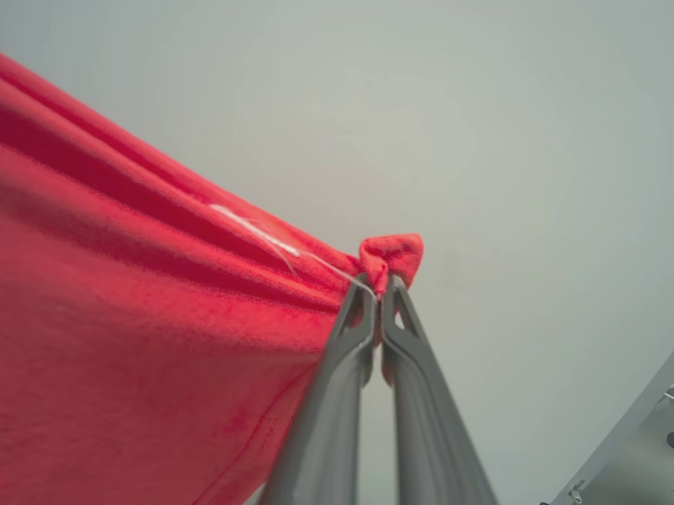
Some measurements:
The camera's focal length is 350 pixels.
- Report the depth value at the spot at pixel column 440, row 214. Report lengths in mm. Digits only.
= 388
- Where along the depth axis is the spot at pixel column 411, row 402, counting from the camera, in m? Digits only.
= 0.065
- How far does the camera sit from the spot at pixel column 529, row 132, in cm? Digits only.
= 34.3
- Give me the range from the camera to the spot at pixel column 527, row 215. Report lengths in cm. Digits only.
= 36.9
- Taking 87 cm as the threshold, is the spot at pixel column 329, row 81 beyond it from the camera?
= No
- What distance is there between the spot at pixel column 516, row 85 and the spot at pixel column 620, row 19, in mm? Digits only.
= 112
